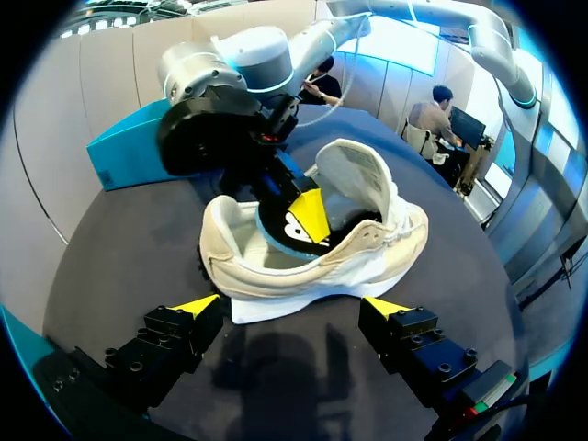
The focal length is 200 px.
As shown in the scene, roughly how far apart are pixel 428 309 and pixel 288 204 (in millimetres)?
225

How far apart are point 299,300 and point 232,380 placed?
0.359ft

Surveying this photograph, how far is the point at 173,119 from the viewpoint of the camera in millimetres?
106

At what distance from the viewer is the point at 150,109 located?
1.521 ft

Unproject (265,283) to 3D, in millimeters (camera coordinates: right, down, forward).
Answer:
(-19, 42, 135)

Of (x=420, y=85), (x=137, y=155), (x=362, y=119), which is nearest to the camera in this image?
(x=137, y=155)

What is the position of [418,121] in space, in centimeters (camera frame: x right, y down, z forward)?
(126.2, -103.4, 143.3)

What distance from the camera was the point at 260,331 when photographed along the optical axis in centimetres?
17.7

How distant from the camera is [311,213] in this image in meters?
0.144

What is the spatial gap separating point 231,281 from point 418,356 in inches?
5.07

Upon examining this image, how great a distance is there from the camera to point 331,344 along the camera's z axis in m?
0.170

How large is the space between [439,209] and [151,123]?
598 mm

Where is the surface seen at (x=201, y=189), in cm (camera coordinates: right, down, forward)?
(-16.7, -6.6, 32.8)

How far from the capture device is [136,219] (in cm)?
26.9

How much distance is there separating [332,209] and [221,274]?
12.3cm

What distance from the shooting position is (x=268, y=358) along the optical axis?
0.158 m

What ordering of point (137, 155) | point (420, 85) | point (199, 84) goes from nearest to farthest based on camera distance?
point (199, 84) < point (137, 155) < point (420, 85)

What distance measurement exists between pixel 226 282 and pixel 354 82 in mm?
2207

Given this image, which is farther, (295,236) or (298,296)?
(298,296)

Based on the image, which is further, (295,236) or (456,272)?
(456,272)

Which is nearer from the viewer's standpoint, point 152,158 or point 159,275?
point 159,275

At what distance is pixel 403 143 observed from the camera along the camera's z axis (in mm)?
571

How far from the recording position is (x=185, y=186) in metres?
0.332
